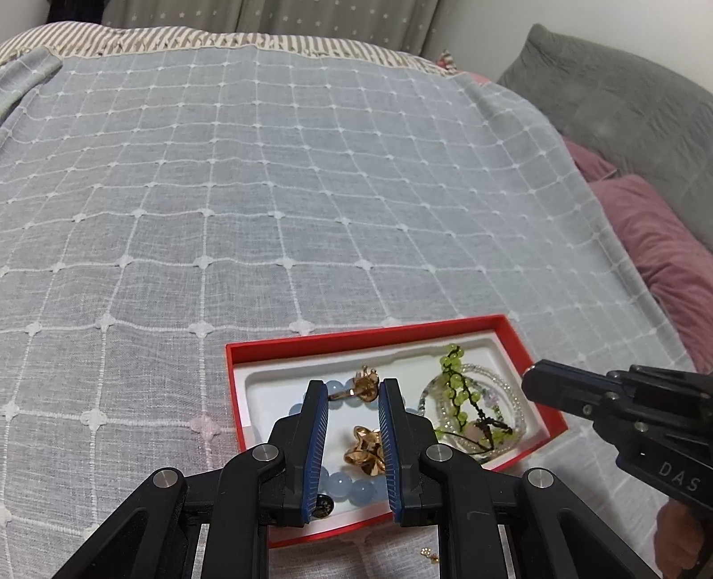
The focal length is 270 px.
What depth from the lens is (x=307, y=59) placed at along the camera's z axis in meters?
0.595

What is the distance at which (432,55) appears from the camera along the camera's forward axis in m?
1.745

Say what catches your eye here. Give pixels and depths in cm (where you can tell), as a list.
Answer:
- grey quilted cushion [624, 103]
- white grid [276, 187]: 36.4 cm

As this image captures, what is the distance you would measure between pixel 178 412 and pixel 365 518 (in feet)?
0.400

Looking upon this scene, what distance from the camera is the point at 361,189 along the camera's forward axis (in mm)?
425

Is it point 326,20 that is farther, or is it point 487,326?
point 326,20

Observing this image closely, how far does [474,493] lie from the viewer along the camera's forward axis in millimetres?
64

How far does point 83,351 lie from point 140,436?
78 millimetres

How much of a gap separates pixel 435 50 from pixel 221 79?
1.922 metres

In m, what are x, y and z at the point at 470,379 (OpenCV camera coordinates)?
(0.072, 0.051, 0.194)

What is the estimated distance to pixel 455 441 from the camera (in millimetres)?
160

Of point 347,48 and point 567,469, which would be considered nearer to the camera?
point 567,469

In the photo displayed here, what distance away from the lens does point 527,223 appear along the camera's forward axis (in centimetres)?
49.5

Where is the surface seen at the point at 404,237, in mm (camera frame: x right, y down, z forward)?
(55, -70, 364)

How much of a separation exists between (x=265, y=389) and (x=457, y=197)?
456 millimetres

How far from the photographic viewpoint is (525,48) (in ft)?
3.441

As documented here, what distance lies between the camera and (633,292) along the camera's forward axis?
0.423 m

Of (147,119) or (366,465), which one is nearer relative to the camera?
(366,465)
